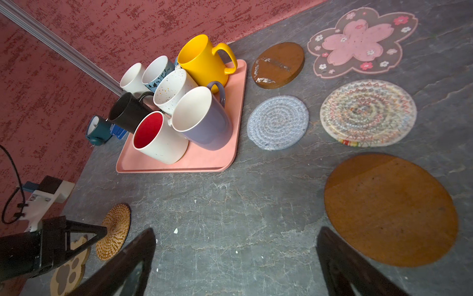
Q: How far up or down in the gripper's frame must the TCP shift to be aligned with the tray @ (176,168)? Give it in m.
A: The gripper's vertical error to the tray @ (176,168), expressed in its own frame, is 0.12 meters down.
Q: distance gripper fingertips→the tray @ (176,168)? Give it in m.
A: The separation between the fingertips and the tray @ (176,168) measures 0.30 meters.
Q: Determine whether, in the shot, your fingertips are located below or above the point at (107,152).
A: The fingertips appear below the point at (107,152) in the shot.
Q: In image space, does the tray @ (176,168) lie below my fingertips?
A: No.
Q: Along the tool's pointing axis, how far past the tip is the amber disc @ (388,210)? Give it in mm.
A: The forward offset of the amber disc @ (388,210) from the gripper's fingertips along the tool axis is 67 millimeters.
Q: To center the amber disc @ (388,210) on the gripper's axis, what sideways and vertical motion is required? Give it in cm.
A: The alignment correction needed for the amber disc @ (388,210) in the tool frame is 17 centimeters to the right and 5 centimeters down.
